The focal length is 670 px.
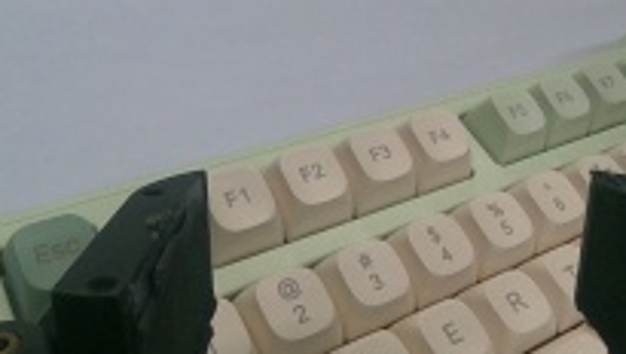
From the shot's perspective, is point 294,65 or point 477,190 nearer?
point 477,190

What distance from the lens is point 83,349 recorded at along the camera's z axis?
2.81 inches

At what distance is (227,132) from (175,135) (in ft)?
0.053

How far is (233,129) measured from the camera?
0.696ft

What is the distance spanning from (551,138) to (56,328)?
151 millimetres

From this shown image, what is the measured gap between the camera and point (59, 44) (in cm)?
22.5

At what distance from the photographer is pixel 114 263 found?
7.7cm

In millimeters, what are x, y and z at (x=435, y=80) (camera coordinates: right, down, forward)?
(46, -36, 250)

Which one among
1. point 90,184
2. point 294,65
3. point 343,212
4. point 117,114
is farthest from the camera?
point 294,65

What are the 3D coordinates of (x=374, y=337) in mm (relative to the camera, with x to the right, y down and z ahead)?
(12, 32, 132)

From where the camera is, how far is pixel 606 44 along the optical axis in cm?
29.1

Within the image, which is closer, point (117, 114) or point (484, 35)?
point (117, 114)

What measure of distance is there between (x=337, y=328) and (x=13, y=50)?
0.498ft

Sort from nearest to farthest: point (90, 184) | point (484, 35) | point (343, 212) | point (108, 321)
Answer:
point (108, 321) → point (343, 212) → point (90, 184) → point (484, 35)

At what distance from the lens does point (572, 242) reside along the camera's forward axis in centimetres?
16.2

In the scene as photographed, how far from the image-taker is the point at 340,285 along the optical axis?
0.445 ft

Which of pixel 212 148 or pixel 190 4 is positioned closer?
pixel 212 148

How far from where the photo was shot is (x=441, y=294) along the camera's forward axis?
145 millimetres

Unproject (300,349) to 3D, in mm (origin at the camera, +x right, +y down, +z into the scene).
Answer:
(-2, 33, 127)

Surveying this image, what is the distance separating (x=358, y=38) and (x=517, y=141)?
3.95 inches

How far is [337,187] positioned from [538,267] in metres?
0.051

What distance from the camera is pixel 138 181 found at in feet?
0.619
